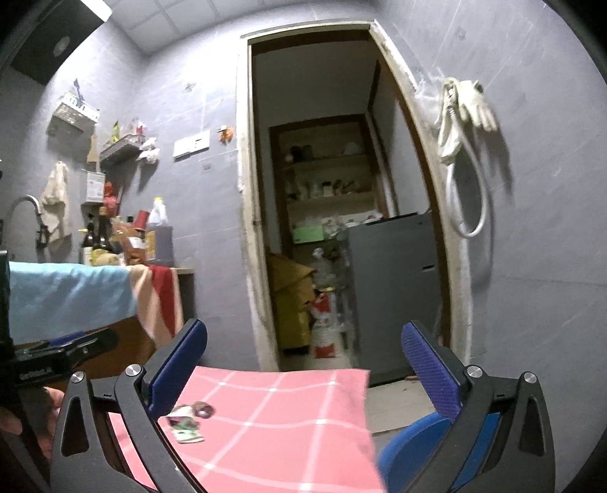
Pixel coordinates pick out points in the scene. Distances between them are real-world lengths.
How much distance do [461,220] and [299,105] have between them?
5.879ft

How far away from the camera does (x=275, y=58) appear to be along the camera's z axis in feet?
3.893

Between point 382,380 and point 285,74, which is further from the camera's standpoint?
point 285,74

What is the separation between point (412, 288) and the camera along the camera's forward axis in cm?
104.8

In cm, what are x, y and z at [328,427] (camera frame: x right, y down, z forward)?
(3.2, 20.5, 21.7)

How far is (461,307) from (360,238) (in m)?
0.561

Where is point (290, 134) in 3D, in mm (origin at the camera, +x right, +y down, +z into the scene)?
(-110, -1188, 2120)

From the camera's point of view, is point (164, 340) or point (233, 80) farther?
point (233, 80)

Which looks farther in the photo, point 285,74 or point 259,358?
point 285,74

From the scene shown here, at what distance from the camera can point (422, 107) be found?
0.653m

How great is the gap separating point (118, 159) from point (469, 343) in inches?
68.27

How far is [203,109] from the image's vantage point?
821mm

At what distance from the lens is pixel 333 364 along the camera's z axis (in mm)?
1448

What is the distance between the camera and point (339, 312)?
5.358 ft

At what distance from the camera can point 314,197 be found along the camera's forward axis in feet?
6.718

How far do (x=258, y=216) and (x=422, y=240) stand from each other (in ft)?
2.654

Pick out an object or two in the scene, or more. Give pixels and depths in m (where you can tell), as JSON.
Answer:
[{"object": "wrapper", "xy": [186, 429], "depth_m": 0.222}, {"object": "blue bucket", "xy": [410, 444]}]

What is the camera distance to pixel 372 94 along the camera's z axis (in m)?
1.597
